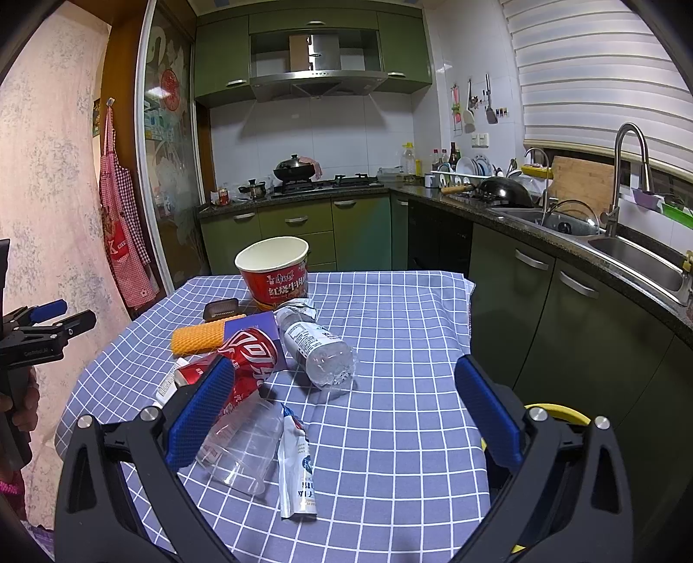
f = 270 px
Now find how far the surface at (362, 482) is from the surface at (555, 223). Use metres.
1.144 metres
Estimate how far the surface at (420, 163) lies from the surface at (470, 191) in the physical scene. Use metres.
0.992 metres
Is the surface at (166, 182) or the surface at (420, 163) the nearer one?
the surface at (166, 182)
Give the depth of the surface at (348, 187) relative to the camera. Use metres.
1.698 metres
Let me know the depth of the surface at (470, 191). Use metres.
1.197 metres
